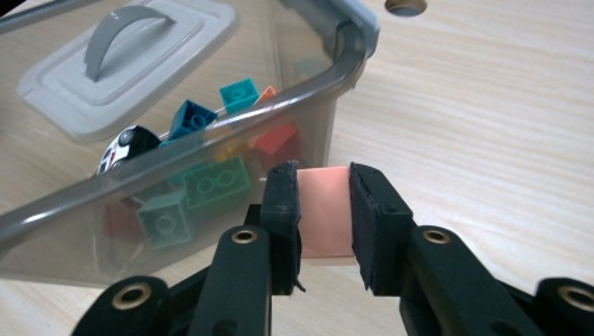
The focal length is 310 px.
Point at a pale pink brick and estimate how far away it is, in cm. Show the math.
Location: (322, 210)
Edge pixels: (323, 168), (326, 257)
Apparent size = sqrt((326 - 323)^2 + (257 - 168)^2) = 89 px
True size ≈ 3.4 cm
Depth = focal length * true size / apparent size = 310 * 3.4 / 89 = 11.8 cm
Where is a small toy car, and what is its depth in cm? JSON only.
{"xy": [125, 149], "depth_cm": 23.2}
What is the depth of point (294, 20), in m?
0.20
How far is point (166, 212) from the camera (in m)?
0.16
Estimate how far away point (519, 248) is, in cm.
20.9
